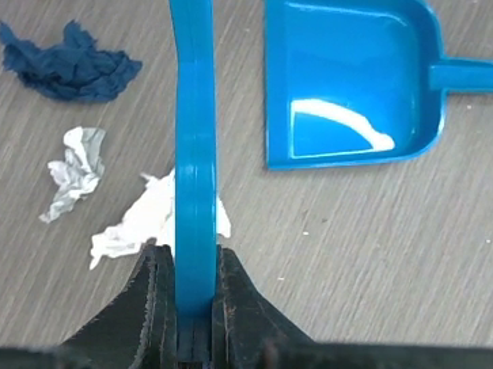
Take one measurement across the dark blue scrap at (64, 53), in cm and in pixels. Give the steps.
True span ≈ 5.2 cm
Endpoints: (40, 93), (81, 27)
Span in the image = sqrt((81 - 40)^2 + (93 - 27)^2) = 78 px
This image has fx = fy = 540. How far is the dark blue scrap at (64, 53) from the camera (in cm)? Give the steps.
Distance = focal length * true span / span in the image = 540 * 5.2 / 78 = 36.0 cm
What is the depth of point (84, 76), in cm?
34.8
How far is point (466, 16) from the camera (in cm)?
37.2
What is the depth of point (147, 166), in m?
0.360
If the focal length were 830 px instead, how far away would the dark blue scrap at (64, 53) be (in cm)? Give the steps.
Distance = focal length * true span / span in the image = 830 * 5.2 / 78 = 55.3 cm
